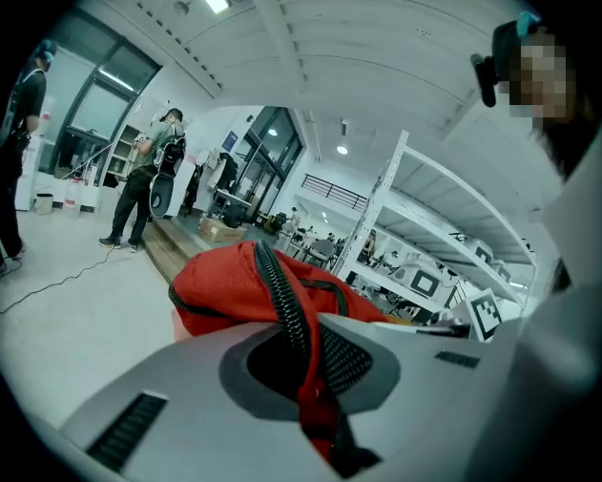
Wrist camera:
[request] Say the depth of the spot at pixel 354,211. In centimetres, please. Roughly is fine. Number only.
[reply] 563
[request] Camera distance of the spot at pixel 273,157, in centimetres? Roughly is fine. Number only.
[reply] 476
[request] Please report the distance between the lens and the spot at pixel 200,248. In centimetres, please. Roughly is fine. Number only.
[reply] 176
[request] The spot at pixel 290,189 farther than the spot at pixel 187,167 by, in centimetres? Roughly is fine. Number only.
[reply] 410
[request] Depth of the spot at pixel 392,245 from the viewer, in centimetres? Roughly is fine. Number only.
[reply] 474
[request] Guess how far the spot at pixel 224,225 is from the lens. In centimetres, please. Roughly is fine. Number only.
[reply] 219
